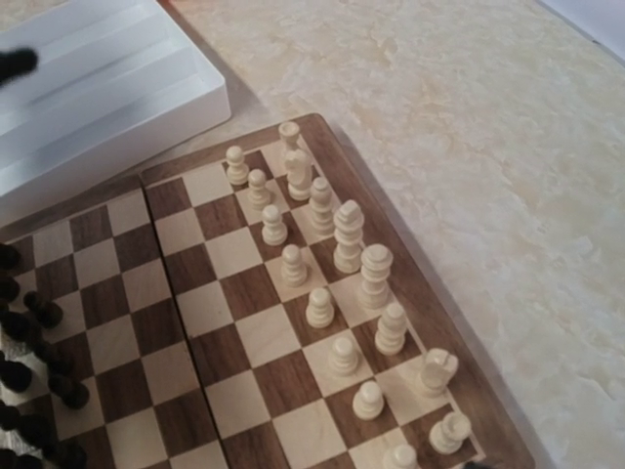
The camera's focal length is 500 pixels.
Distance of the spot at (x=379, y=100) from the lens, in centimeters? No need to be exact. Close to 42 cm.
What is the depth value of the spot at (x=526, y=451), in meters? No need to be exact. Looks like 0.23 m.
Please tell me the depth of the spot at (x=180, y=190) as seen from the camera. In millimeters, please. Around 343 mm.
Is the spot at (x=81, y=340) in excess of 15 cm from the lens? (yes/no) Yes
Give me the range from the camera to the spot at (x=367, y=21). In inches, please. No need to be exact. Roughly 19 in.
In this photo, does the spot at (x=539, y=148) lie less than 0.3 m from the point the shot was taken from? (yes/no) No
